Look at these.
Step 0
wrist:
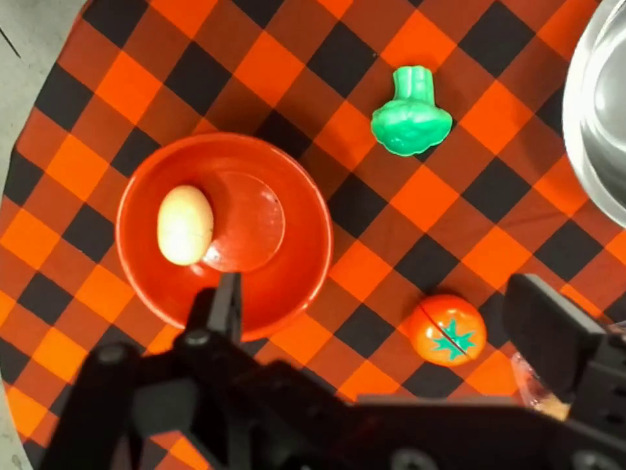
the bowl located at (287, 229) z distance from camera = 39.5 centimeters
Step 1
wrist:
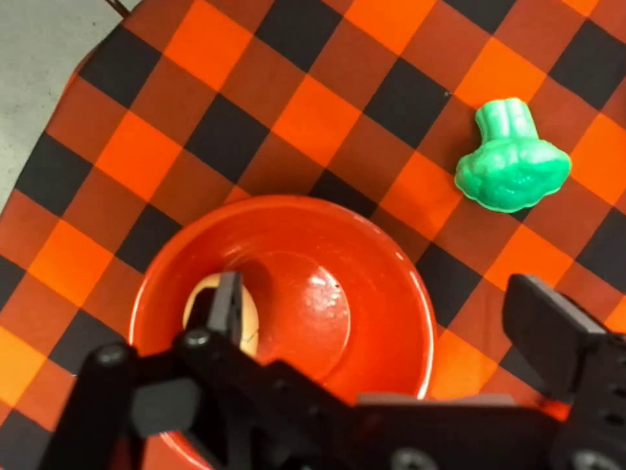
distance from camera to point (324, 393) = 9.2 centimeters
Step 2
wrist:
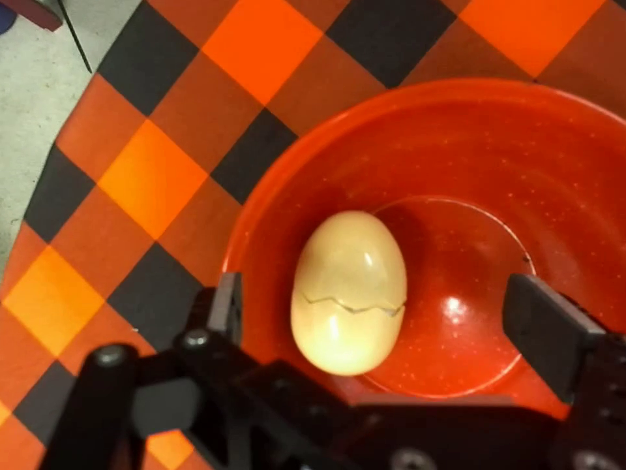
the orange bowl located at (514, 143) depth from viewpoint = 17.0 centimeters
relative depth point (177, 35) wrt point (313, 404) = 12.7 centimeters
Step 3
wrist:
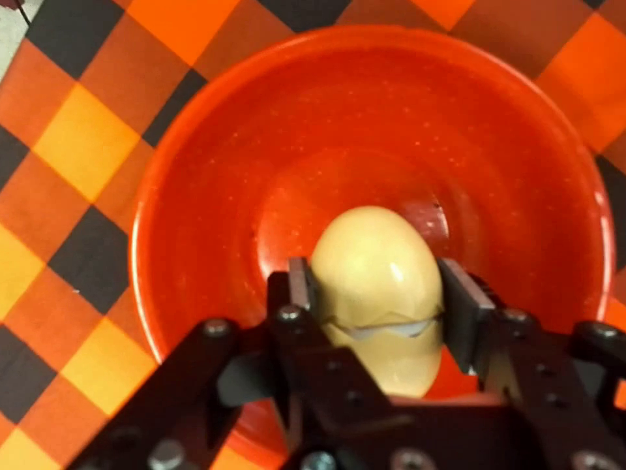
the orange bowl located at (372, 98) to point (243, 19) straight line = 7.2 centimeters
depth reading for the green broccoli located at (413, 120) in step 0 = 32.7 centimeters
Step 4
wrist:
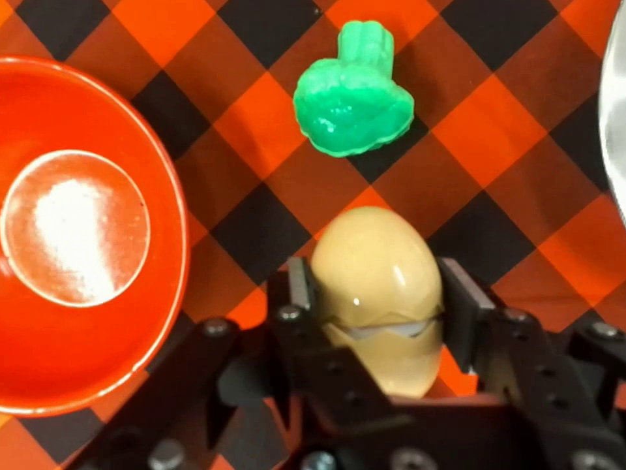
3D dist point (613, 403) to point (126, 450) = 11.5 centimeters
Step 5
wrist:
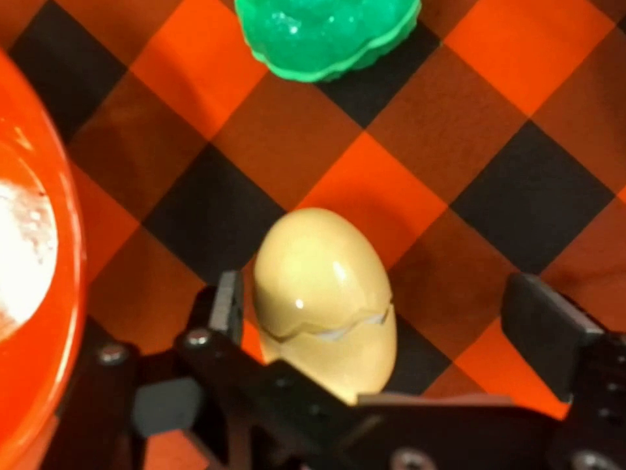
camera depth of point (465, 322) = 17.4 centimeters
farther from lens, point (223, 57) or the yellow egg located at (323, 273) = Point (223, 57)
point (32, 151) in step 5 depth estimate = 16.7 centimeters
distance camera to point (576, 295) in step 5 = 17.3 centimeters
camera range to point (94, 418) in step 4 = 26.9 centimeters
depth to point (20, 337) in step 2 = 23.2 centimeters
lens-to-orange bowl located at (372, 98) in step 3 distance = 18.6 centimeters
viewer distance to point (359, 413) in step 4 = 8.6 centimeters
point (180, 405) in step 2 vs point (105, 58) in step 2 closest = Point (180, 405) in step 2
